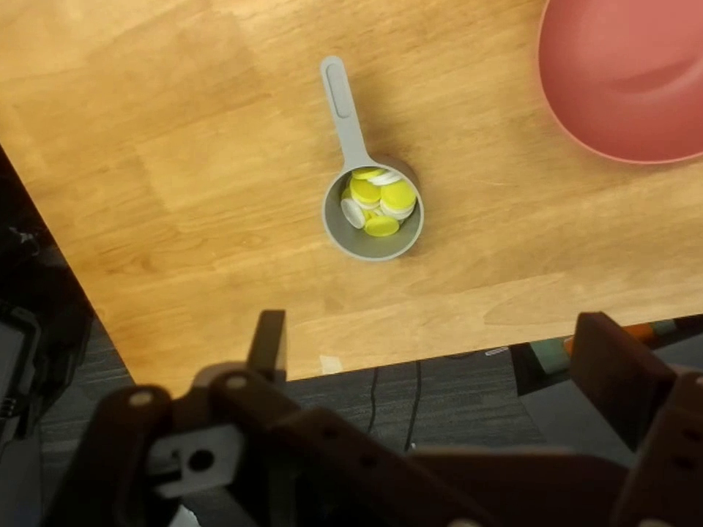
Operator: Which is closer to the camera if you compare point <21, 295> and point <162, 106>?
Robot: point <162, 106>
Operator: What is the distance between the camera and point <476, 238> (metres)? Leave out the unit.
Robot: 0.508
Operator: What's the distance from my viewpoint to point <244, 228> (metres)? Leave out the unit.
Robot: 0.542
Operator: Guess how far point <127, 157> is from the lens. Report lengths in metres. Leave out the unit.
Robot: 0.528
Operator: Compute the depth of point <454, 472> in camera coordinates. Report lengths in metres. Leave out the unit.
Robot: 0.090
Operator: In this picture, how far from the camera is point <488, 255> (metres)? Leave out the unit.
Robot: 0.513
